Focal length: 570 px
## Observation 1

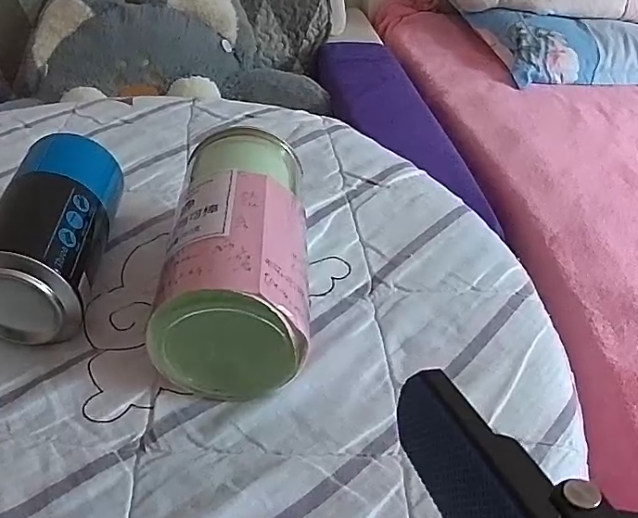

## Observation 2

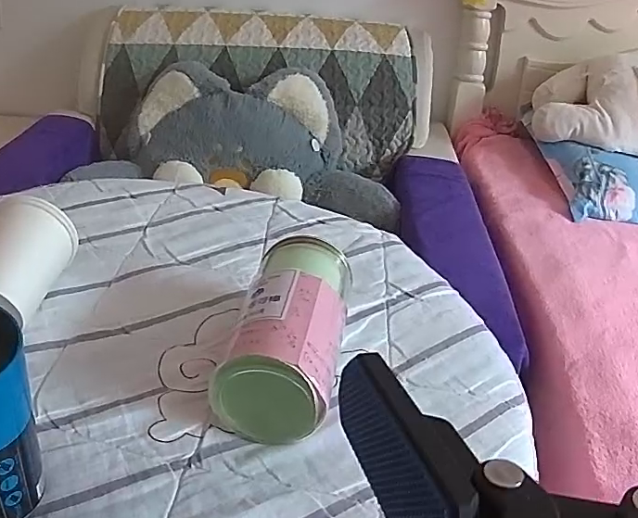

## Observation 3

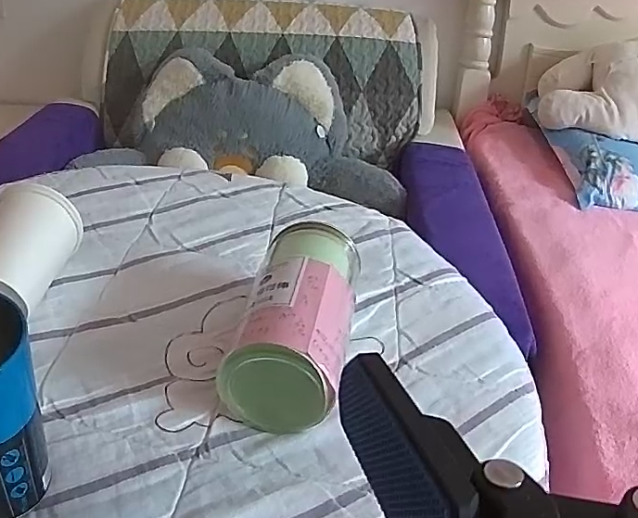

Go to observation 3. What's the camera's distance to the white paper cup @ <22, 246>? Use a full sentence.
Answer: The camera is separated from the white paper cup @ <22, 246> by 348mm.
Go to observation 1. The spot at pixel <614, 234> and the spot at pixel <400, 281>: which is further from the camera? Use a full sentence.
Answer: Of the spot at pixel <614, 234> and the spot at pixel <400, 281>, the camera is farther from the spot at pixel <614, 234>.
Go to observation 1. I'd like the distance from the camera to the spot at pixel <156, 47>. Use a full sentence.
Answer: The spot at pixel <156, 47> appears at a camera distance of 854mm.
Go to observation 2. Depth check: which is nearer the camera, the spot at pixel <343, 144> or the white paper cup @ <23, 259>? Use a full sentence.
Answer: Between the spot at pixel <343, 144> and the white paper cup @ <23, 259>, the lens is nearest to the white paper cup @ <23, 259>.
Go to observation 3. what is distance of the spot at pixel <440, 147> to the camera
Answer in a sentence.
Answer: The camera's distance to the spot at pixel <440, 147> comes out to 1082mm.
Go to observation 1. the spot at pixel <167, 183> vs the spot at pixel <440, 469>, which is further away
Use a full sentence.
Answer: Between the spot at pixel <167, 183> and the spot at pixel <440, 469>, the object deeper in the scene is the spot at pixel <167, 183>.
